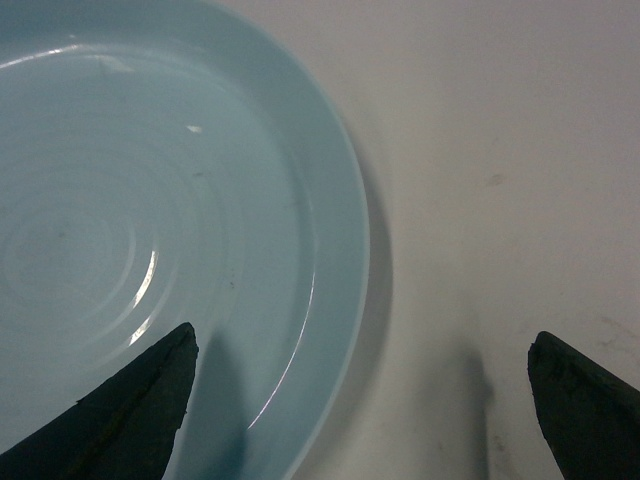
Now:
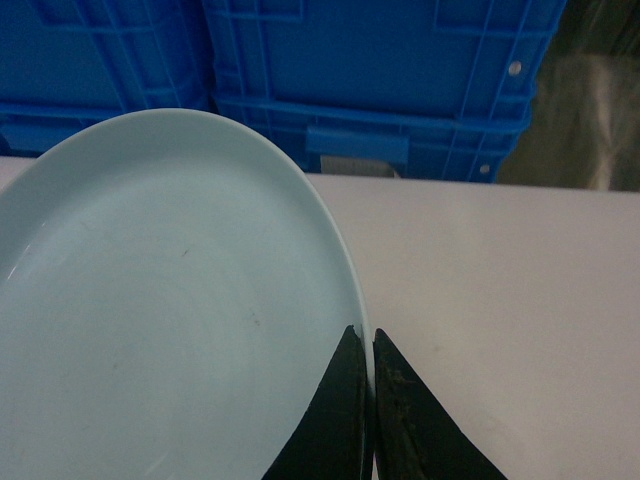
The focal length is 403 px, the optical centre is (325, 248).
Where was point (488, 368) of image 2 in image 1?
[597, 206]
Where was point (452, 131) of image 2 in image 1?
out of view
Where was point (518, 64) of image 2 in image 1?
out of view
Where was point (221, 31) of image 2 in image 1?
out of view
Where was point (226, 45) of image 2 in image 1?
out of view
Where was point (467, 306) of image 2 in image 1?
[556, 84]
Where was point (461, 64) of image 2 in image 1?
out of view
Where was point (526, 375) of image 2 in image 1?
out of view
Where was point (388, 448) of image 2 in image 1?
on the gripper
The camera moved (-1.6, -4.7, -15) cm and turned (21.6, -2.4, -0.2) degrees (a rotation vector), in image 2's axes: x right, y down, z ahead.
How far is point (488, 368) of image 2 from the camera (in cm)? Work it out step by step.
Same point in image 1: (597, 206)
Lens distortion: small
With the camera's turn undone = (597, 206) rotated by (-21.6, 2.4, 0.2) degrees = (632, 363)
Parallax in x = 632 - 488 = 144 px
Pixels from centre = 632 - 325 = 307 px
Depth = (focal length * move right - pixels from centre * move ahead) / parallax = (403 * (-1.6) - 307 * (-15)) / 144 = (-644.8 - (-4605)) / 144 = 3960.2 / 144 = 27.5 cm
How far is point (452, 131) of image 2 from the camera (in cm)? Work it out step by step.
Same point in image 1: out of view, so can't triangulate
Estimated depth: about 38.7 cm
